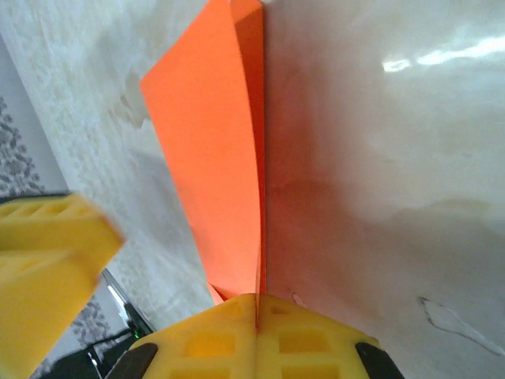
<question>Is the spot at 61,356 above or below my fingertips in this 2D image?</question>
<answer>below</answer>
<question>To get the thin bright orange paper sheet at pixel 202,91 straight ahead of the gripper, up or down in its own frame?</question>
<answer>up</answer>
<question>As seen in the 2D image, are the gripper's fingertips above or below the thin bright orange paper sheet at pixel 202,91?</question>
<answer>below</answer>
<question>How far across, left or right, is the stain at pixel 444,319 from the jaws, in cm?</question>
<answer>right: 4.3 cm</answer>
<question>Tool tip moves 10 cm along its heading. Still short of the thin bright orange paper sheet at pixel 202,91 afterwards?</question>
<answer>no</answer>
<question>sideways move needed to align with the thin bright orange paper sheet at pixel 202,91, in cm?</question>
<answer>left: 1.8 cm</answer>
